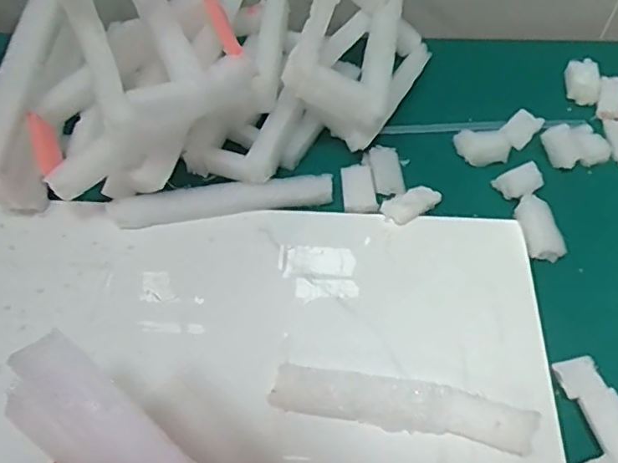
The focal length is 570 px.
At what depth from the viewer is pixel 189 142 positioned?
20.59 inches

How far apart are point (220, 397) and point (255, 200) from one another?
18.4 cm

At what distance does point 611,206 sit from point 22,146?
0.55 meters

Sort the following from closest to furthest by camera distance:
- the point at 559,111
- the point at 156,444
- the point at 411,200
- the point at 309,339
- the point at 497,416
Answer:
the point at 156,444 < the point at 497,416 < the point at 309,339 < the point at 411,200 < the point at 559,111

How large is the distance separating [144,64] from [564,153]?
41.6 centimetres

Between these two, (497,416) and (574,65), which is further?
(574,65)

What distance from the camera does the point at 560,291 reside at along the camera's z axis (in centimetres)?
50.6

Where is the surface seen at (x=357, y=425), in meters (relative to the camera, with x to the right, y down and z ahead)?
(0.037, 0.148, 0.438)

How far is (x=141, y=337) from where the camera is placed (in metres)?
0.47

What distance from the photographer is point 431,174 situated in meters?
0.59

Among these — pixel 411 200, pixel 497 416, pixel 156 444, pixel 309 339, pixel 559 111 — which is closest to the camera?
pixel 156 444

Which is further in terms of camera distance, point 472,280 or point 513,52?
point 513,52

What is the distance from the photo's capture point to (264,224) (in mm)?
533

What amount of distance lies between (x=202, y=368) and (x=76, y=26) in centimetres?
31.5

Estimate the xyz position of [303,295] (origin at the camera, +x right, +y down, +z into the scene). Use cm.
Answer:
(-0.5, 5.6, 50.3)

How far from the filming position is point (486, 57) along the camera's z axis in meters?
0.67

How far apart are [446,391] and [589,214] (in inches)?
9.52

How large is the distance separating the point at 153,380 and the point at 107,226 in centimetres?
15.2

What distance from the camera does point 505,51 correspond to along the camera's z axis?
0.67m

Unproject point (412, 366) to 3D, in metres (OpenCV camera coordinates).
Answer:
(0.081, 0.106, 0.454)

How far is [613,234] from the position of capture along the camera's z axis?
21.24 inches

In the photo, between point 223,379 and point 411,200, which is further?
point 411,200

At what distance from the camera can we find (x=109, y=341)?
470 millimetres
